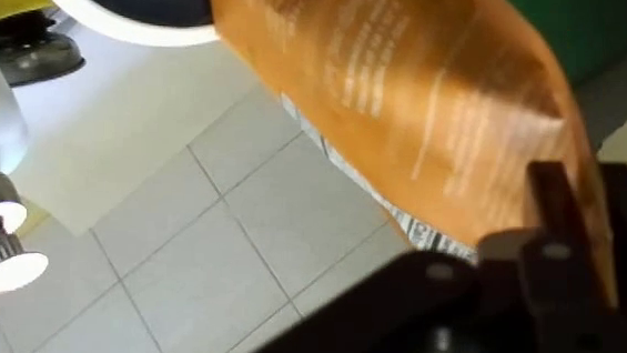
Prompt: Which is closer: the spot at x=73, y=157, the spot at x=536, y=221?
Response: spot at x=536, y=221

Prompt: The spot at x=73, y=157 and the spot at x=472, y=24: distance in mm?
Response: 568

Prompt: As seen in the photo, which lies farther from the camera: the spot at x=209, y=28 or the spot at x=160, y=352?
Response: spot at x=160, y=352

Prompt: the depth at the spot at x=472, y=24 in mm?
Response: 170

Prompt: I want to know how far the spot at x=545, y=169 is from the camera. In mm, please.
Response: 156

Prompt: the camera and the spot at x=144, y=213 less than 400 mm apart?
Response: No

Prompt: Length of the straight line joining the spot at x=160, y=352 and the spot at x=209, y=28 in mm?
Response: 447

